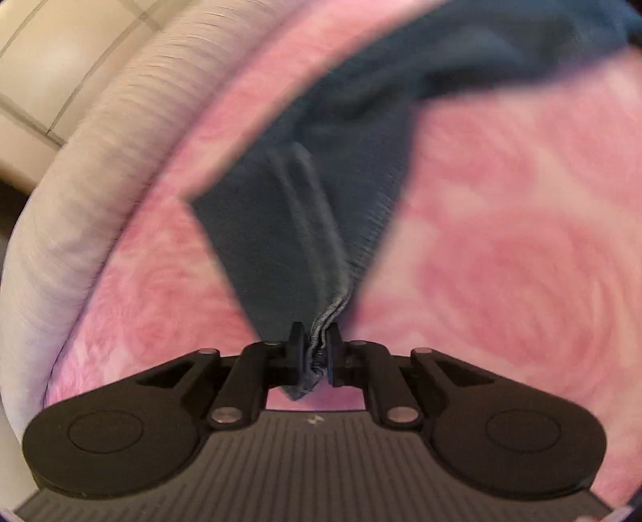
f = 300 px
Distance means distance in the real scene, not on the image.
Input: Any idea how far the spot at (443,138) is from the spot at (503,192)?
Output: around 6.2 centimeters
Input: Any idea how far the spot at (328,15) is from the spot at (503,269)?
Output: around 49.7 centimeters
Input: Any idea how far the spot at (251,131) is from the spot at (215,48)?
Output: around 21.8 centimeters
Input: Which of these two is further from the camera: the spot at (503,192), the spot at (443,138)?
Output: the spot at (443,138)
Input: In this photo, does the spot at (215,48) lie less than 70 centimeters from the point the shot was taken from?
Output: yes
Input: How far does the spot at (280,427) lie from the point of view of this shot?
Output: around 6.0 centimeters
